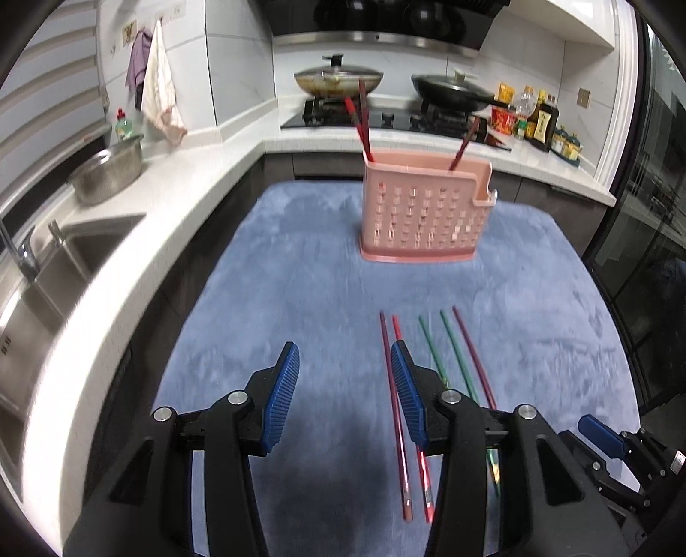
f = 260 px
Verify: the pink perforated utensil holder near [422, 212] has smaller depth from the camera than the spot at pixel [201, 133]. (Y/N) Y
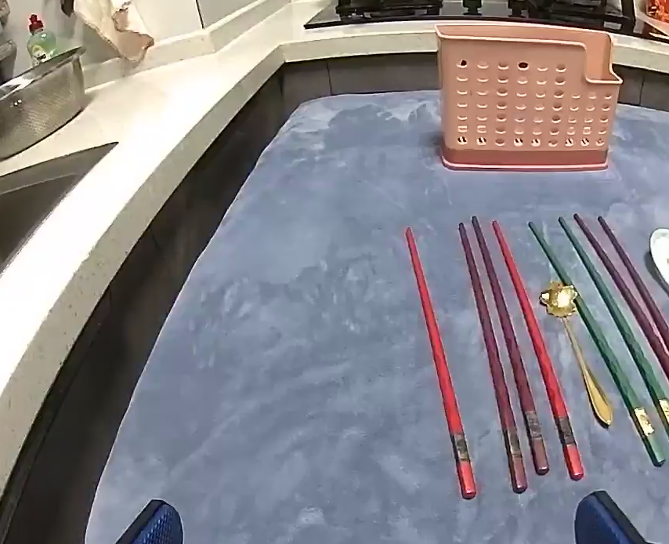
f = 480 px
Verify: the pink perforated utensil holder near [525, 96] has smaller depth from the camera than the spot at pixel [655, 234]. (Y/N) N
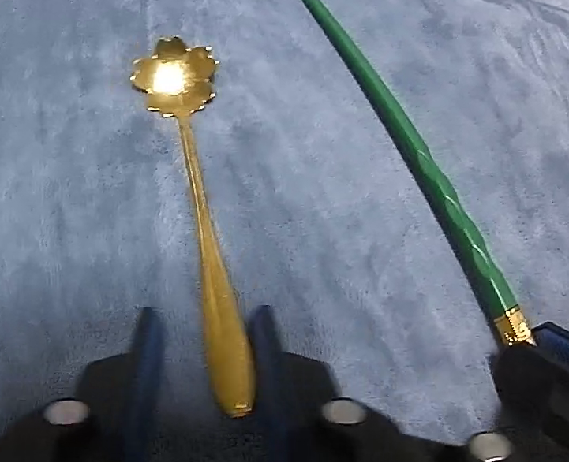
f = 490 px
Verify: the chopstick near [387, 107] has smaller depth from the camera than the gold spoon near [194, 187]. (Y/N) N
